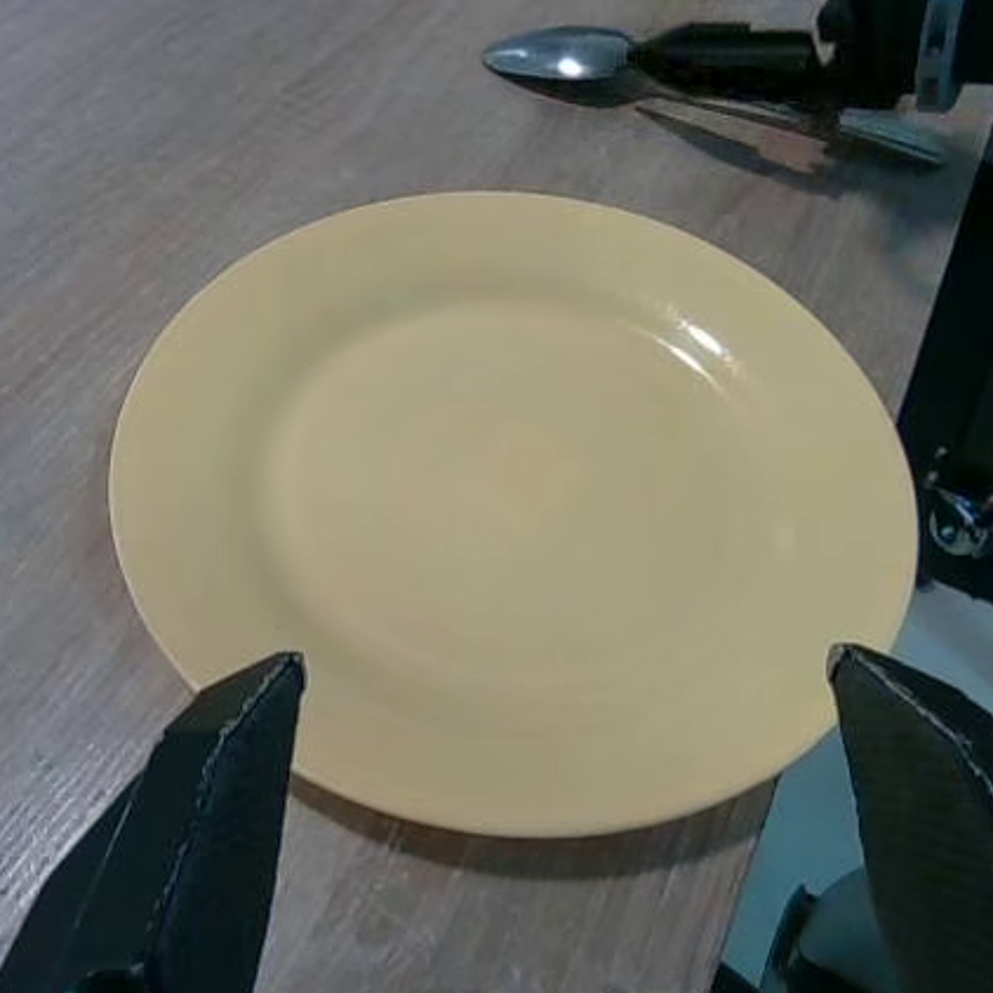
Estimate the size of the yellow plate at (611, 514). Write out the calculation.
Physical span ≈ 19.7 cm
Opposite edges: (111, 514), (911, 514)
Apparent span = 911 − 111 = 800 px
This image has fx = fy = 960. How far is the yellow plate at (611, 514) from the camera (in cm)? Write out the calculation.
Depth = focal length × physical span ÷ apparent span = 960 × 19.7 ÷ 800 = 23.6 cm
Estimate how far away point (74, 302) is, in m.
0.286
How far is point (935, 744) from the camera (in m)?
0.085
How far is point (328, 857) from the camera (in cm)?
20.4
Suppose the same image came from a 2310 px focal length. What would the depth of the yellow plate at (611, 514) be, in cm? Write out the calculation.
Depth = focal length × physical span ÷ apparent span = 2310 × 19.7 ÷ 800 = 56.9 cm
